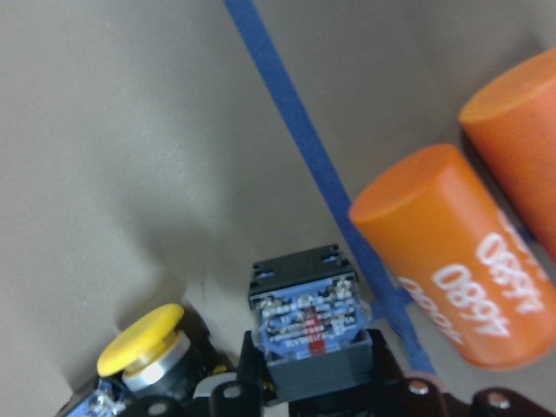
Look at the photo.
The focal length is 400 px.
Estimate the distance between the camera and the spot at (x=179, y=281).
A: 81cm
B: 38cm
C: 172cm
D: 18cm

D: 18cm

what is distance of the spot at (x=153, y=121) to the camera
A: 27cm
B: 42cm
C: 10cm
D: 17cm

D: 17cm

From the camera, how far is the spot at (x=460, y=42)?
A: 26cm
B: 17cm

B: 17cm

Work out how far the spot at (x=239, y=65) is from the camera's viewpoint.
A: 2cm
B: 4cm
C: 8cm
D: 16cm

D: 16cm

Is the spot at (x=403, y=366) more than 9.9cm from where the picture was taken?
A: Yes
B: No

A: Yes

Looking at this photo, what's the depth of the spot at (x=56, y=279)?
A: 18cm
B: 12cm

A: 18cm

